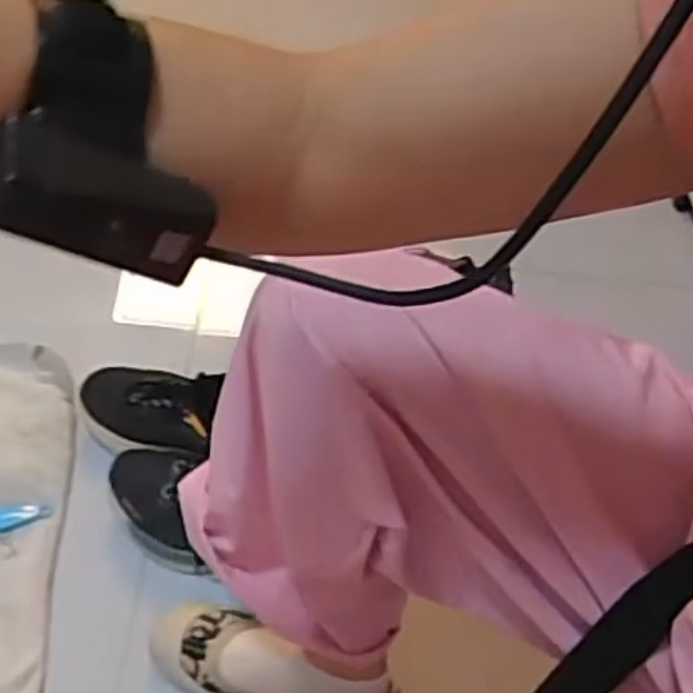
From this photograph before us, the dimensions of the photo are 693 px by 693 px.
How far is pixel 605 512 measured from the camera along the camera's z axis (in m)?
0.518

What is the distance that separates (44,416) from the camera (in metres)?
1.002

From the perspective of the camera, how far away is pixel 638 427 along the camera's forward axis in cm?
52.2

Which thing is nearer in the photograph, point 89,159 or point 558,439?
point 89,159

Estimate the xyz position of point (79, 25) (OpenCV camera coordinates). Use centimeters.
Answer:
(-8.2, -9.8, 28.0)

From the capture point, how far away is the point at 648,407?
0.534 meters

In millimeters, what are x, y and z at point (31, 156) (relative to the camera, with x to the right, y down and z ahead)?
(-86, -52, 249)

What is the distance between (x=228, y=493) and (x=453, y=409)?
0.679 ft

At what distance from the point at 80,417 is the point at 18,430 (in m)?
0.066

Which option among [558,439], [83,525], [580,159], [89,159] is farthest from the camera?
[83,525]

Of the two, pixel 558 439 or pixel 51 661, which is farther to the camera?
pixel 51 661

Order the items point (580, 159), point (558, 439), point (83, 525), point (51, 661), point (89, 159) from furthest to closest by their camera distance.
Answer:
point (83, 525) > point (51, 661) > point (558, 439) > point (89, 159) > point (580, 159)

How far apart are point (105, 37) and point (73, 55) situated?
1.3 centimetres

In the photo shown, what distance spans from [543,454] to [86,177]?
0.335 metres

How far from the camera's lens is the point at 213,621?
0.838m

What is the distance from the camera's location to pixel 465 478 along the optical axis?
0.518 metres

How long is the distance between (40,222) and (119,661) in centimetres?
66.0

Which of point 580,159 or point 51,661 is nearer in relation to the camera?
point 580,159

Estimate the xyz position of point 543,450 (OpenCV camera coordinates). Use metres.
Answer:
(0.112, 0.060, 0.513)

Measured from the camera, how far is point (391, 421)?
507 millimetres

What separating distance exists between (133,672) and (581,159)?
72.1 centimetres

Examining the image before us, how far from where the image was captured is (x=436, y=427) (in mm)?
509

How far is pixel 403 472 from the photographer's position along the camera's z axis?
51.8 cm
